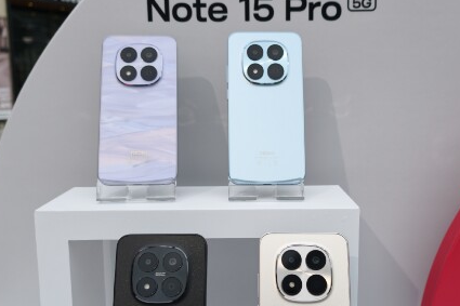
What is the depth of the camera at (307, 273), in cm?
45.8
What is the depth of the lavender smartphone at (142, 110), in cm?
56.1
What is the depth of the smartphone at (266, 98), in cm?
55.9
